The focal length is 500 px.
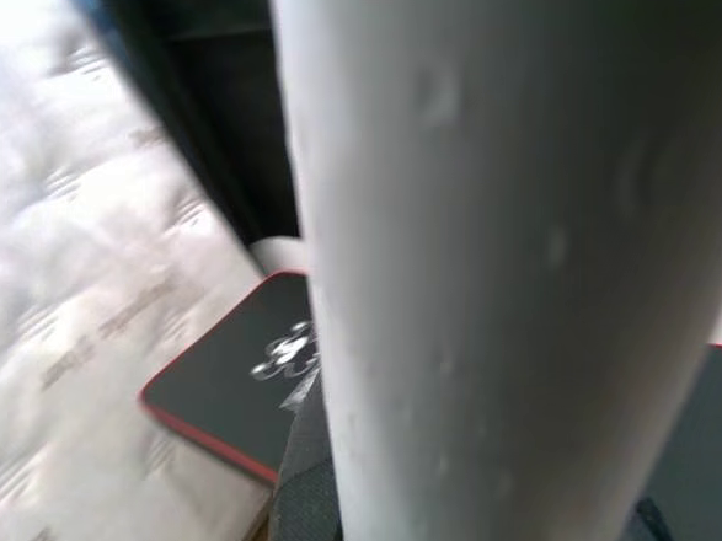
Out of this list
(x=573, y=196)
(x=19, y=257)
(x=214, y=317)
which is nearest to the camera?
(x=573, y=196)

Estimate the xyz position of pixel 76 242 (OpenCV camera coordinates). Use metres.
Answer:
(-0.390, -0.038, 0.673)

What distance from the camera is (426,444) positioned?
7.3cm

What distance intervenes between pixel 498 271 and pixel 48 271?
722 mm

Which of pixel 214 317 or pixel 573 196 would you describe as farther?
pixel 214 317

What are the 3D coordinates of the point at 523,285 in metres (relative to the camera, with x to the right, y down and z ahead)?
(0.021, 0.002, 0.063)

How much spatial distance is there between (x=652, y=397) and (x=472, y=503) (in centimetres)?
3.5

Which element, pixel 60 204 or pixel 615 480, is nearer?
pixel 615 480

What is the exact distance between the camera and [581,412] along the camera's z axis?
7.2 centimetres

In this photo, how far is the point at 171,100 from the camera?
790 mm

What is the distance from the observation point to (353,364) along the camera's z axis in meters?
0.077

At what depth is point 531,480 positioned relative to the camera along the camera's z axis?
2.90 inches

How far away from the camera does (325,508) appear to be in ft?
0.301

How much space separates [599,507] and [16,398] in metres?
0.710

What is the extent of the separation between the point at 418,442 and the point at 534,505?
2.1 centimetres

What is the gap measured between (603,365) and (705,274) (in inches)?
0.85

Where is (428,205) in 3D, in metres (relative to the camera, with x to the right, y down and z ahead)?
(0.009, -0.008, 0.062)

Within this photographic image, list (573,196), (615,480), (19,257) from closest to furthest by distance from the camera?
(573,196)
(615,480)
(19,257)

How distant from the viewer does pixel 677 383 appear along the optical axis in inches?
3.56

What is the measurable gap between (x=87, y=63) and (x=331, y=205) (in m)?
0.809

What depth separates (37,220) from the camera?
2.094 ft

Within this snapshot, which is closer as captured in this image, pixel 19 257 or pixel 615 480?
pixel 615 480

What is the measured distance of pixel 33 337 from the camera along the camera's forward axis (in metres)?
0.625
